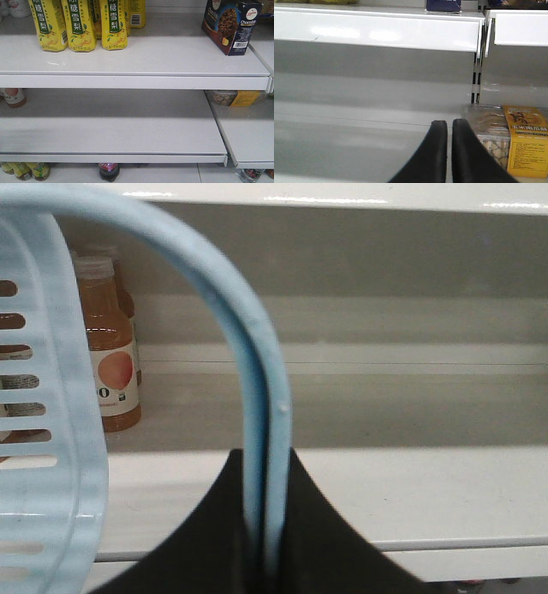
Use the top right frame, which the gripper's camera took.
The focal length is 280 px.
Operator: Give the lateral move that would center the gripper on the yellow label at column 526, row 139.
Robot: Right: 13.6 cm.
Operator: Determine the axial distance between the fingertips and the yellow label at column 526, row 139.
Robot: About 29.5 cm.
